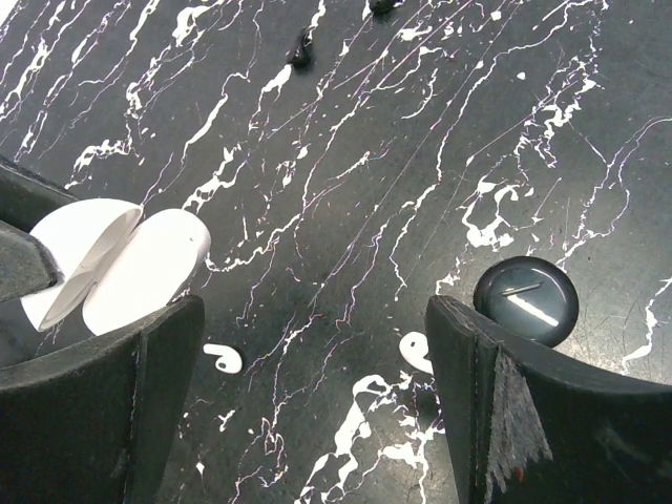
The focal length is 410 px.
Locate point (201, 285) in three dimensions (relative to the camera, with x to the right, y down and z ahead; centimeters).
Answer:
(-9.6, 2.1, 29.3)

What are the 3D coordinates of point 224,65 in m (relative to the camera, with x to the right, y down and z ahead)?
(-0.092, -0.155, 0.334)

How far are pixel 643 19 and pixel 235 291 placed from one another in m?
0.295

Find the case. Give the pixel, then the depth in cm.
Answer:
[116,263], 12.0 cm

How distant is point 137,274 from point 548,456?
0.109 meters

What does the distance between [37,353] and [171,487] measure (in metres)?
0.168

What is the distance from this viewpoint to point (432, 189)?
252mm

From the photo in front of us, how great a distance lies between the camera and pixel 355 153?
27.5cm

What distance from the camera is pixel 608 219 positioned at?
0.216 m

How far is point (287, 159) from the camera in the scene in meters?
0.292

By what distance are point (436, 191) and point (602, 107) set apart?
10.2 cm

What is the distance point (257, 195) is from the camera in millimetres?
294

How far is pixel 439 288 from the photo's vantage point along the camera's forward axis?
0.237 meters

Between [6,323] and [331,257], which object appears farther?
[6,323]

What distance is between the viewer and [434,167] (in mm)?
255

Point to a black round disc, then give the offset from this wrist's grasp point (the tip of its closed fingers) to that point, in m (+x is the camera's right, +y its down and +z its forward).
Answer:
(525,299), offset (0.101, 0.005, 0.054)

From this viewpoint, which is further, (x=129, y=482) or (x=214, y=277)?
(x=214, y=277)

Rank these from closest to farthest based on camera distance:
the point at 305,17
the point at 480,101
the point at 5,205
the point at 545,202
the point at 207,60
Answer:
the point at 5,205 → the point at 545,202 → the point at 480,101 → the point at 305,17 → the point at 207,60

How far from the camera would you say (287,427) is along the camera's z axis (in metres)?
0.249
